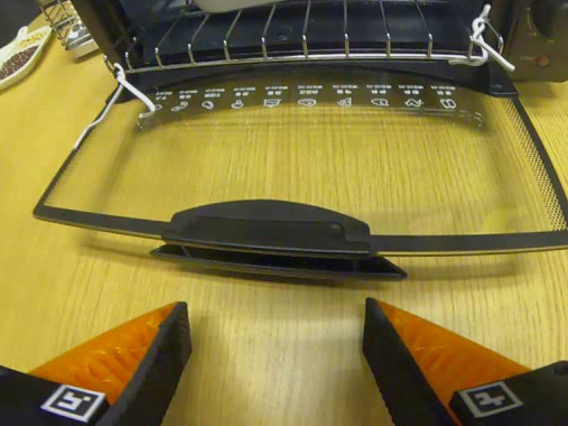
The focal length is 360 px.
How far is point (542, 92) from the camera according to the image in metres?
0.185

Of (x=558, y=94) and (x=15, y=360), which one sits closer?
(x=15, y=360)

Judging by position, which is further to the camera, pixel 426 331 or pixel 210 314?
pixel 210 314

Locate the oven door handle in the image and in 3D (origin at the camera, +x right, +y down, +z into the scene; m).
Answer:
(272, 229), at (-0.004, 0.007, 0.132)

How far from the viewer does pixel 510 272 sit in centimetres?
14.0

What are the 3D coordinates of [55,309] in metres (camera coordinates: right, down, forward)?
(-0.126, 0.068, 0.165)

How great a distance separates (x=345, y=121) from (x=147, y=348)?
0.161 metres

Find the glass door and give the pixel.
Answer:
(329,163)

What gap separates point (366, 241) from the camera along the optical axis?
12.7 centimetres

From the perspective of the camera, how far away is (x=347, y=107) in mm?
196

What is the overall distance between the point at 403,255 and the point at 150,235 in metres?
0.097

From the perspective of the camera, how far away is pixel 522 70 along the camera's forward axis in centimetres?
17.7

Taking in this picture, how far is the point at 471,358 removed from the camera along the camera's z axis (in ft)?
0.314

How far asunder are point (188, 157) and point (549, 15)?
23.0 centimetres

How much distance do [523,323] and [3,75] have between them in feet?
1.668

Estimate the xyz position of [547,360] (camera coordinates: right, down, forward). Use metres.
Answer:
(0.117, 0.083, 0.116)

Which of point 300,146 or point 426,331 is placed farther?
point 300,146

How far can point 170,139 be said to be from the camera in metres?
0.207

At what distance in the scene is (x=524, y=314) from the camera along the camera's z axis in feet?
0.425
